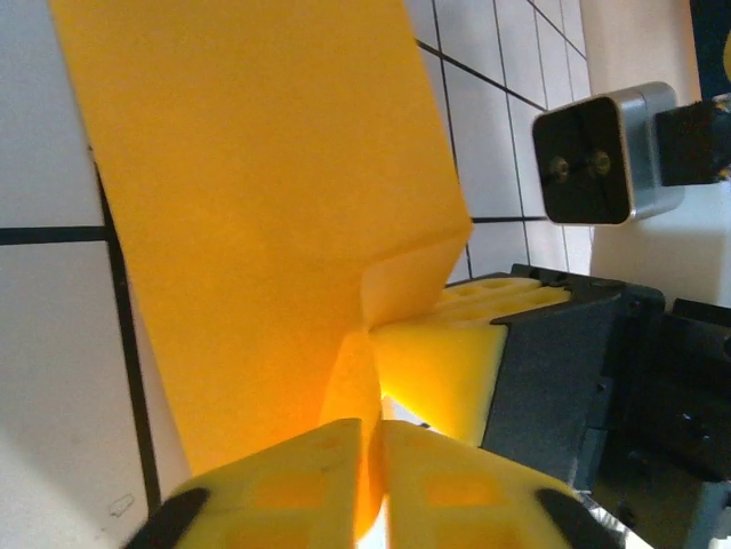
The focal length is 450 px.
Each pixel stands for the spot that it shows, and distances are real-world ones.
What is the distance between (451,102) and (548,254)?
0.584ft

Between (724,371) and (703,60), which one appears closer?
(724,371)

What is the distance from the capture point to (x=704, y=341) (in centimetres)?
12.5

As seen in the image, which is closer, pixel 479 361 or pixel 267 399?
pixel 479 361

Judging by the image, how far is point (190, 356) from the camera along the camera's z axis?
131 millimetres

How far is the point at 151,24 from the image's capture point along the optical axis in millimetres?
129

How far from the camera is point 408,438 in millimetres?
81

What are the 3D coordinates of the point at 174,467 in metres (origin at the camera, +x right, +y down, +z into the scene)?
(-0.053, 0.053, 0.126)

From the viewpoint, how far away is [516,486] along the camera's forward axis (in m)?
0.07

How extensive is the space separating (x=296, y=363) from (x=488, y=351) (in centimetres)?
6.7

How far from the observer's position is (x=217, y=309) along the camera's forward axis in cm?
13.7

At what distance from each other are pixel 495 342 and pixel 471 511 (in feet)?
0.20

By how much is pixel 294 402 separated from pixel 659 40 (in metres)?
0.68

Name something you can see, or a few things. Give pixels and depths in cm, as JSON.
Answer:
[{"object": "paper", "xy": [262, 206], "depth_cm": 14.7}]

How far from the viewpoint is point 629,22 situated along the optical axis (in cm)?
59.2

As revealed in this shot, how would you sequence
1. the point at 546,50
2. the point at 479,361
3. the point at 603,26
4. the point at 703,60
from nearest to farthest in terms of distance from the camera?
the point at 479,361, the point at 546,50, the point at 703,60, the point at 603,26

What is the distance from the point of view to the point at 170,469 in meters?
0.12

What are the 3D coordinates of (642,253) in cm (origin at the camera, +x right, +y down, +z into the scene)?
(9.6, -0.8, 15.4)
